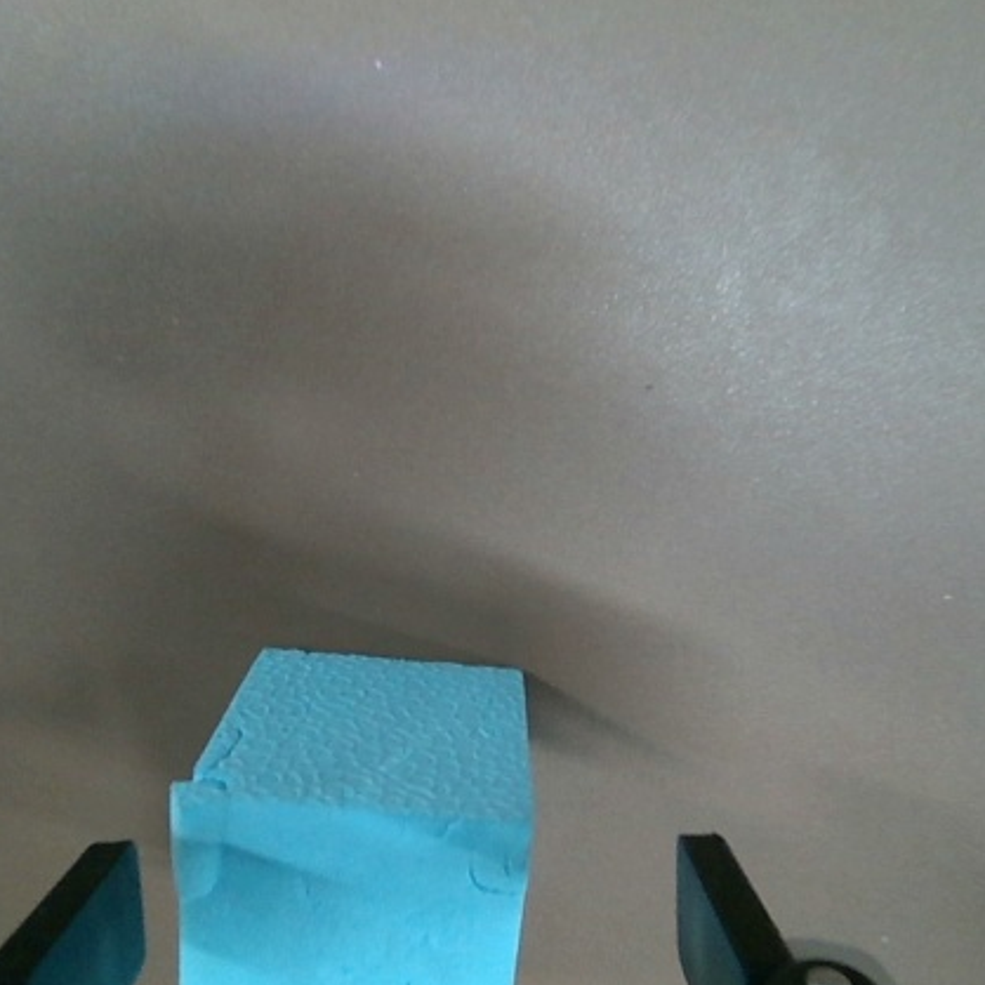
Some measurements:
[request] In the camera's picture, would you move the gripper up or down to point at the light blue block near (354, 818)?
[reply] up
